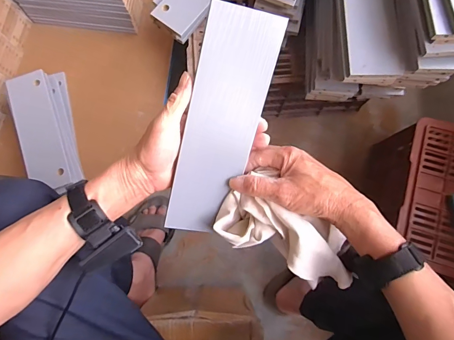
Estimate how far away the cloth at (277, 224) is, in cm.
40.7
